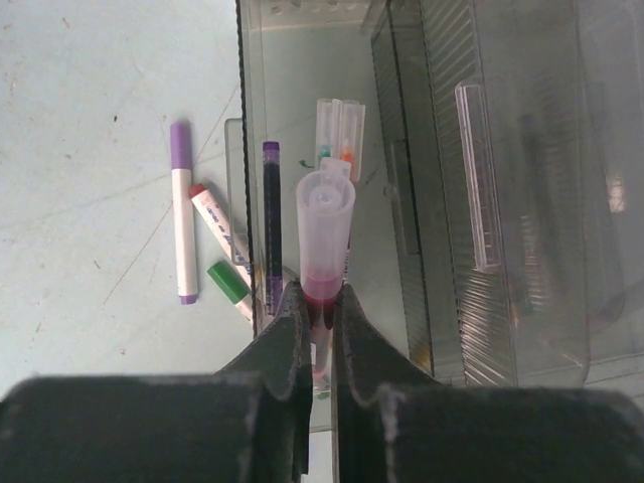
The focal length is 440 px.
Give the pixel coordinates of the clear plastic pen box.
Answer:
(299,81)

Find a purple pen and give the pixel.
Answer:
[271, 221]

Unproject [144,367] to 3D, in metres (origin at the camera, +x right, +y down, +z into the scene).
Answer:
(-0.124, 0.088, 0.303)

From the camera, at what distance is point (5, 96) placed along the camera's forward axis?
0.290 meters

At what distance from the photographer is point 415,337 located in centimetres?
31.1

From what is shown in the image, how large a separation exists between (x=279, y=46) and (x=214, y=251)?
5.93 inches

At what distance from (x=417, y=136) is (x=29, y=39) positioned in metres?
0.265

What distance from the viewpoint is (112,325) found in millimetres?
301

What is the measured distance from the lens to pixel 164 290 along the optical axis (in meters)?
0.303

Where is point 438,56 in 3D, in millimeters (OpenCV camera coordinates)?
(54, -85, 199)

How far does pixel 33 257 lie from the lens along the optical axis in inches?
11.61

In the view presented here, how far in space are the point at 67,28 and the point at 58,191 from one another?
0.362 ft

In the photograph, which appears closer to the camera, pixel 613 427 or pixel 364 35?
pixel 613 427

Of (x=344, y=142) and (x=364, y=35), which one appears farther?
(x=364, y=35)

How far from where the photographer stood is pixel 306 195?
0.095m

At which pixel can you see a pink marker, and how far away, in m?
[325, 226], 0.098 m

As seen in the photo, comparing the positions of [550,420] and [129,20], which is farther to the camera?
[129,20]

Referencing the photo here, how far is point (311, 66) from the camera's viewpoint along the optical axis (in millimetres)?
308

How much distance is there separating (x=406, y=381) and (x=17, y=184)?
316 millimetres

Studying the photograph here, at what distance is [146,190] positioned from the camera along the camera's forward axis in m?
0.300
